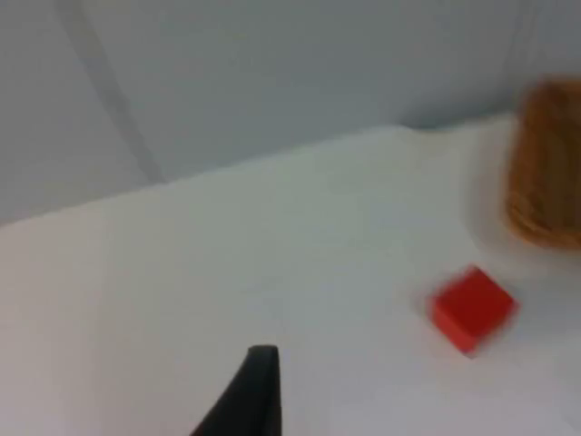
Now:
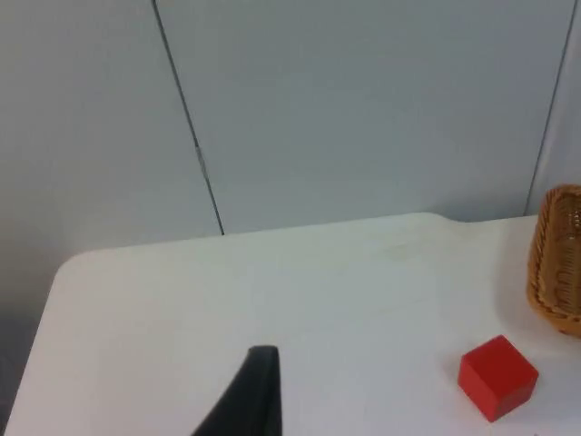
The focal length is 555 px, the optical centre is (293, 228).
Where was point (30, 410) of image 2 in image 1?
out of view
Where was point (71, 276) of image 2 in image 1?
out of view
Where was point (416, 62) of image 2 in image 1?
out of view
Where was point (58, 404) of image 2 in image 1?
out of view
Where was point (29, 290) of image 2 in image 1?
out of view
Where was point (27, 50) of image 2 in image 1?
out of view
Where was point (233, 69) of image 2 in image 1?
out of view
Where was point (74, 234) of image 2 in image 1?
out of view
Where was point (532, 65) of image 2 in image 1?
out of view
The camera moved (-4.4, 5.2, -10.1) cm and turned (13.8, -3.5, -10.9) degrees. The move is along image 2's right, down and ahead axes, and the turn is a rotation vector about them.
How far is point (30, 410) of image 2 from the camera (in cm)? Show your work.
In image 1: out of view, so can't triangulate
Depth by eye ≈ 57.4 cm
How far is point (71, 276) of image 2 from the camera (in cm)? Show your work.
In image 1: out of view, so can't triangulate
Depth by eye ≈ 70.7 cm
